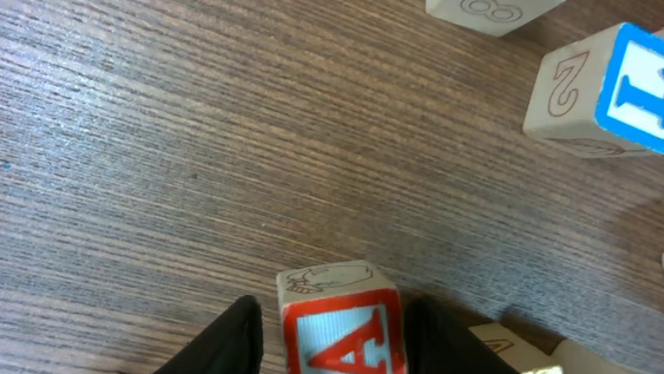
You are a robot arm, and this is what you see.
<question>Which is the more faraway one, the cube at pixel (342, 335) or the spot at pixel (366, 18)?</question>
<answer>spot at pixel (366, 18)</answer>
<question>Depth estimate for the spot at pixel (511, 227), please. [centimetres] Number only.</question>
<answer>13.9</answer>
<question>Who is nearer to the camera, the spot at pixel (569, 243) or the spot at pixel (157, 96)?</question>
<answer>spot at pixel (157, 96)</answer>
<question>What distance is the spot at pixel (234, 46) from the camera at in centimetres? Number only.</question>
<answer>12.2</answer>
<question>What's the distance to the spot at pixel (580, 91) from the camera position in centimetres? Number only.</question>
<answer>11.0</answer>
